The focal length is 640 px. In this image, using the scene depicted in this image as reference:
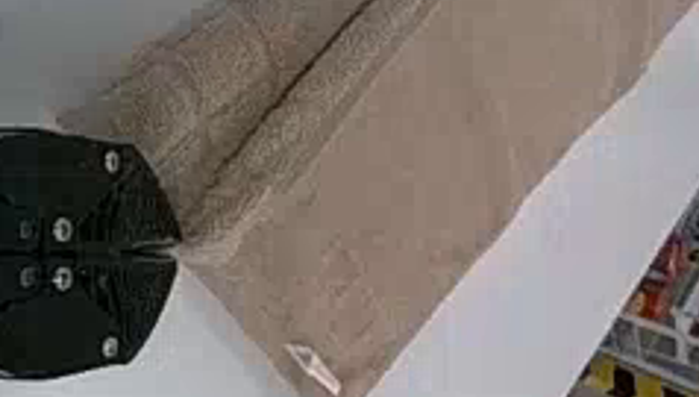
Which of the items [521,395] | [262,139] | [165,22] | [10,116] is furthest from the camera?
[521,395]

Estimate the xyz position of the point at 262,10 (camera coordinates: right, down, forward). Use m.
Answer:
(-0.035, -0.077, 0.271)

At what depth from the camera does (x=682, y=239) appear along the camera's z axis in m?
1.735

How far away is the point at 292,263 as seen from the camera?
313mm

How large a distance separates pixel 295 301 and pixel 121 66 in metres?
0.139

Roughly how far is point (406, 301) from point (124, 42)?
0.219 meters

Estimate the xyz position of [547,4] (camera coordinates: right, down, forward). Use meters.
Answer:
(0.126, -0.122, 0.406)

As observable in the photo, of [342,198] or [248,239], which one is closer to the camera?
[248,239]

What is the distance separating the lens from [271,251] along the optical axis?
0.302 m

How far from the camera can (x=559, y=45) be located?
0.426 meters

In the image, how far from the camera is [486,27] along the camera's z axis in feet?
1.216

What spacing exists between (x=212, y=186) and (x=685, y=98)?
1.702 feet

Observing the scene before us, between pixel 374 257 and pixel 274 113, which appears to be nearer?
pixel 274 113

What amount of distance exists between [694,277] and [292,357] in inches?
81.94

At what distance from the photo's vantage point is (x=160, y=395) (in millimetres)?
277

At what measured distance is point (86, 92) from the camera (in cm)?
23.4

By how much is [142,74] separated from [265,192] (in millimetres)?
67

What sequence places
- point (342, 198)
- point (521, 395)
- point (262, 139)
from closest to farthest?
point (262, 139)
point (342, 198)
point (521, 395)

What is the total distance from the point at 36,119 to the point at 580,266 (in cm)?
44.3

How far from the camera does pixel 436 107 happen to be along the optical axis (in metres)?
0.357

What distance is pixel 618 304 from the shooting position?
619 millimetres

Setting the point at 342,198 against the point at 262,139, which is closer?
the point at 262,139

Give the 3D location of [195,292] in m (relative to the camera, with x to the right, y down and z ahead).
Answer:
(-0.066, 0.041, 0.278)
